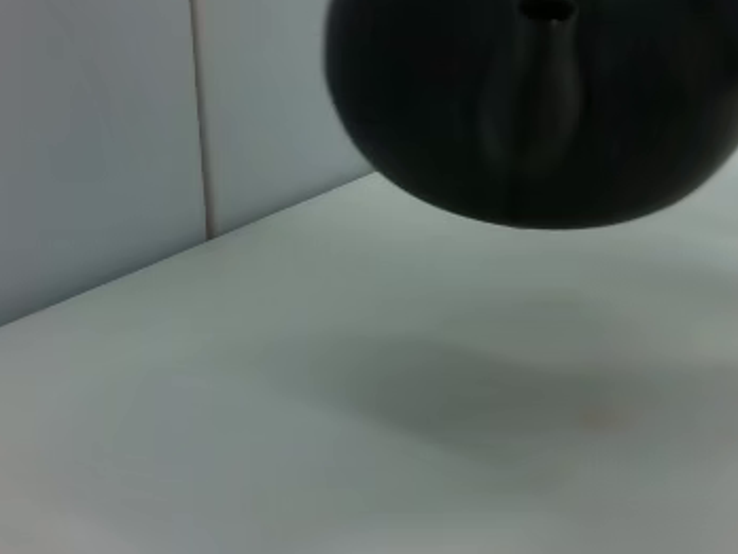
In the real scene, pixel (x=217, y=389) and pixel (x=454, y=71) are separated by 16 centimeters, point to point.
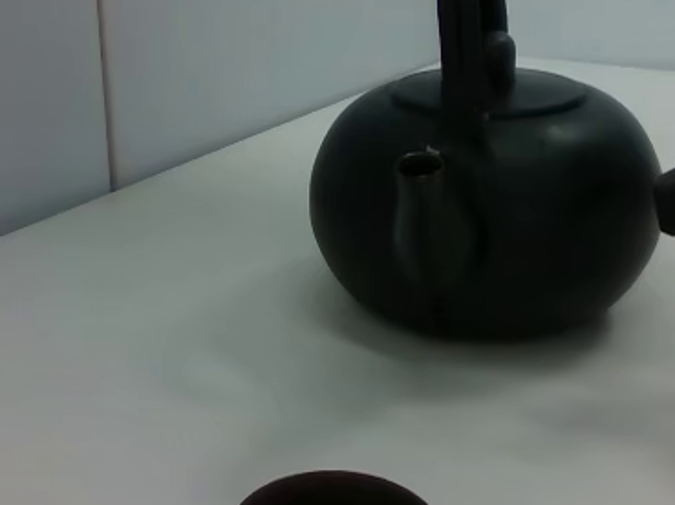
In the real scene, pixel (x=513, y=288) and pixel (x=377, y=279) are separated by 5 centimeters, point to point.
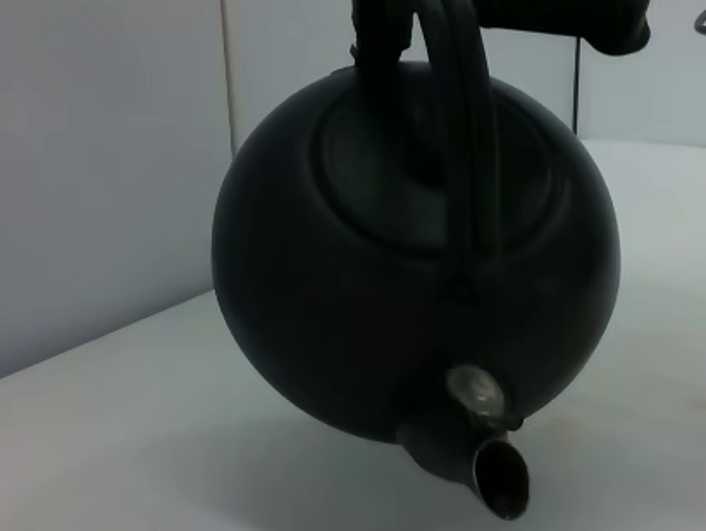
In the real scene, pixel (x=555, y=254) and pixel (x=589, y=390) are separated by 17 centimeters, point to point.
